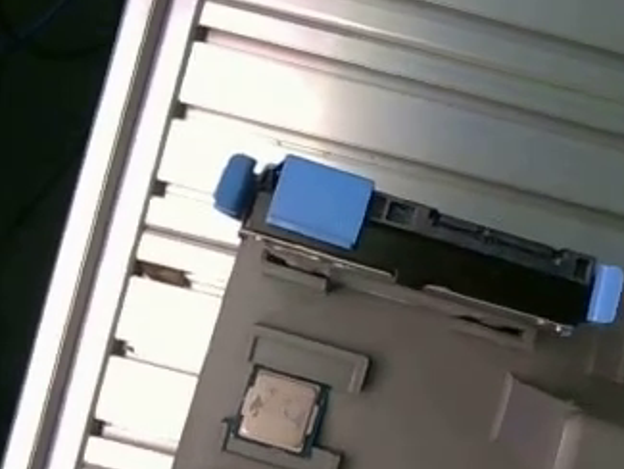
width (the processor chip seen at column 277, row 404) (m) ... 0.04
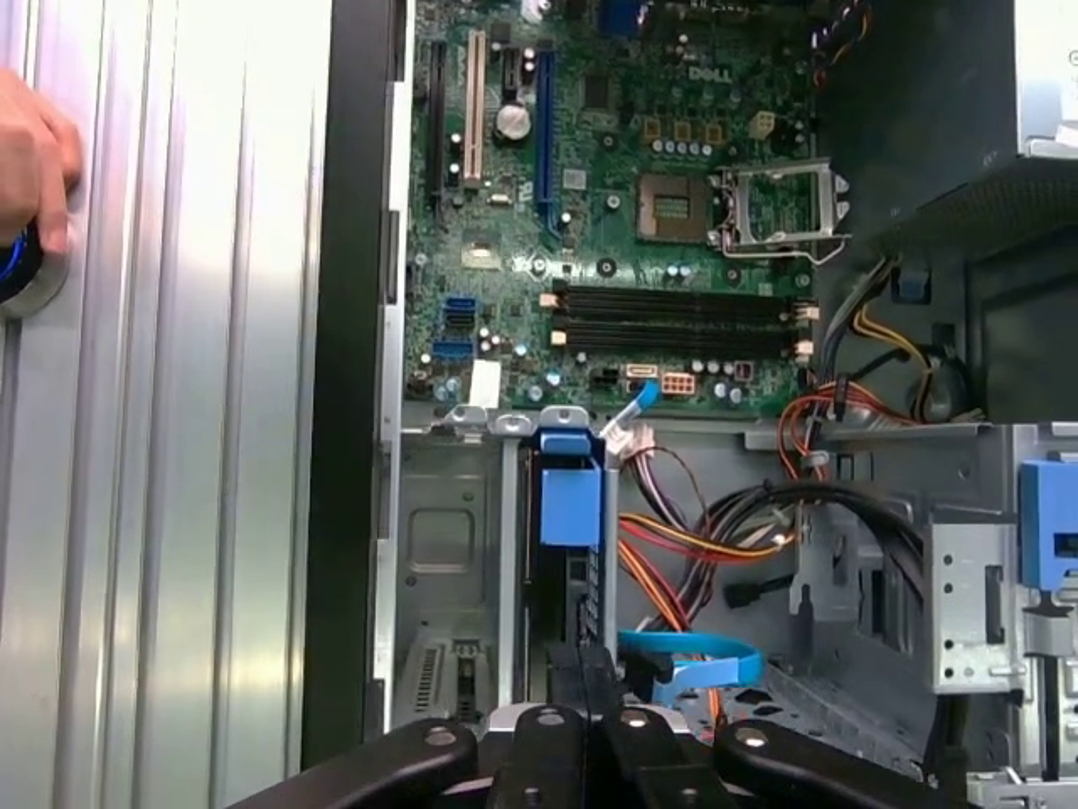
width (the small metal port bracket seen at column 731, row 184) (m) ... 0.06
